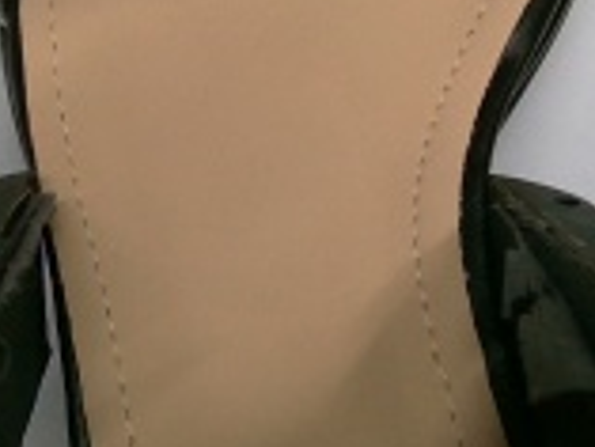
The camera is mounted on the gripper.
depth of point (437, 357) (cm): 9
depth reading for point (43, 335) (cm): 9
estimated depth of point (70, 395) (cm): 9
